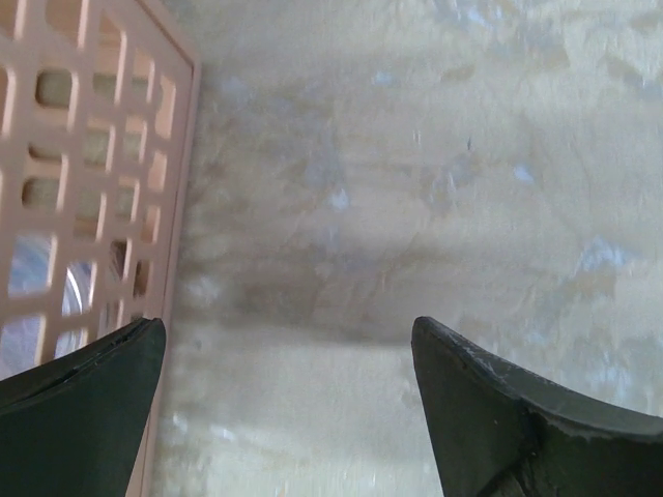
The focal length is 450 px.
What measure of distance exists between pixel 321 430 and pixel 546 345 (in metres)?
0.098

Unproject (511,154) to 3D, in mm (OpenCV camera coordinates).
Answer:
(72, -38, 183)

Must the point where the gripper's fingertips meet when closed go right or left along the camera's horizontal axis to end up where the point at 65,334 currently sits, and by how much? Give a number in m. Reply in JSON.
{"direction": "left", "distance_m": 0.067}

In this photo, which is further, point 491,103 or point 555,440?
point 491,103

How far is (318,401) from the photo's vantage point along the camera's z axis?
0.609 ft

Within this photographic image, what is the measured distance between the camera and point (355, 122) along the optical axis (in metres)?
0.185

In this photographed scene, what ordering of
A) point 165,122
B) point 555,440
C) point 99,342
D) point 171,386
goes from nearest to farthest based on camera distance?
point 555,440 → point 99,342 → point 165,122 → point 171,386

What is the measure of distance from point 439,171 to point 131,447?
14.7 centimetres

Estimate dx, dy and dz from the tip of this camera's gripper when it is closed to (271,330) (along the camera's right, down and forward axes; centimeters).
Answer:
(-1.0, 0.8, 3.9)

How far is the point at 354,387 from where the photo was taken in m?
0.185

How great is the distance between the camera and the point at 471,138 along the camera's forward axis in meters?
0.184

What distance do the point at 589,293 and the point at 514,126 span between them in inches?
2.90

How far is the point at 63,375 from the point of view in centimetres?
8.9

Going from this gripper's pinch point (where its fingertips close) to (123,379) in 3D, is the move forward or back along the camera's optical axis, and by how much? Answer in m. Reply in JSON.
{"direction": "back", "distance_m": 0.036}

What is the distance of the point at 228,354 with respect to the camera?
0.187 meters

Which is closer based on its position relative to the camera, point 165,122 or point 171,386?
point 165,122

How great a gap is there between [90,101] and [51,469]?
9.3 cm

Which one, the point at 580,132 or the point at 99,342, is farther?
the point at 580,132

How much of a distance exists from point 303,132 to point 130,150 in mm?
69

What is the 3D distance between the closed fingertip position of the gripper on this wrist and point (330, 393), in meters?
0.053

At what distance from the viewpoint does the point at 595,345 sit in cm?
18.3

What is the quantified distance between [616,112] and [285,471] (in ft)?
0.655

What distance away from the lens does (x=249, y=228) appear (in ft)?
0.612

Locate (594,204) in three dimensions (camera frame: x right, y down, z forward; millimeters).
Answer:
(105, -18, 183)

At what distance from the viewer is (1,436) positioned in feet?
0.218

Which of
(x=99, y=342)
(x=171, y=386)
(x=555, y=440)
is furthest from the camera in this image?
(x=171, y=386)

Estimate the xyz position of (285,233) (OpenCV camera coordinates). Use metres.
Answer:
(-0.020, -0.006, 0.186)
